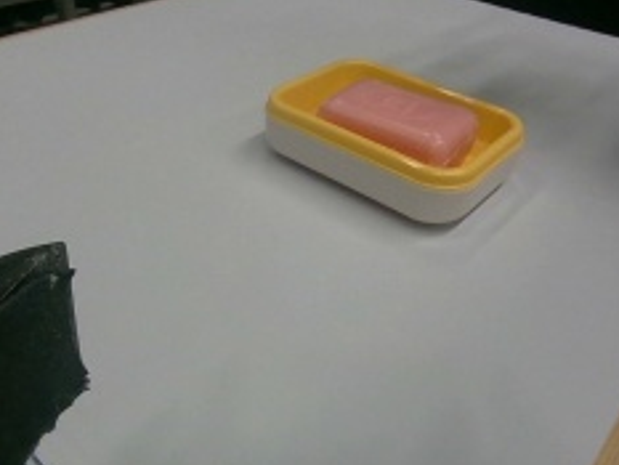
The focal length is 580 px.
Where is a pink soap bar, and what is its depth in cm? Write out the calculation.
Pixel: (423, 126)
Edges: (339, 93), (470, 145)
Size in the image = √((470 - 339)² + (145 - 93)²) = 141 px
Physical size ≈ 7.6 cm
Distance from the camera = focal length · physical size / size in the image = 580 · 7.6 / 141 = 31.3 cm
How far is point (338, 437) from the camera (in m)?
0.200
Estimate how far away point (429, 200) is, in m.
0.278
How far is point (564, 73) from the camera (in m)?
0.462
